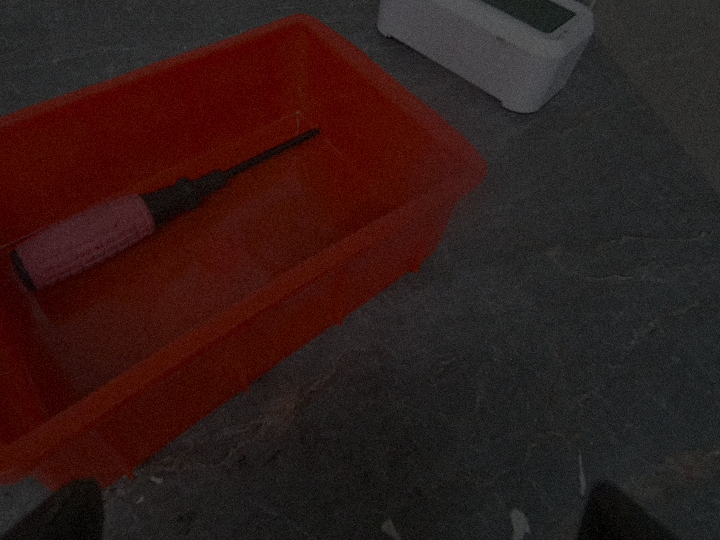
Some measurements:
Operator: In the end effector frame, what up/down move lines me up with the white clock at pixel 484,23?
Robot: up: 0.049m
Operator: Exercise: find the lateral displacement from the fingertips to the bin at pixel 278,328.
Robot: left: 0.025m
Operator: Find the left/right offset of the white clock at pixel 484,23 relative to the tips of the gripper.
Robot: right: 0.090m
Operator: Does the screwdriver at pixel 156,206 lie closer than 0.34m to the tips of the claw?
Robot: yes
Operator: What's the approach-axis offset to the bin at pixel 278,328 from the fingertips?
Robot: 0.089m
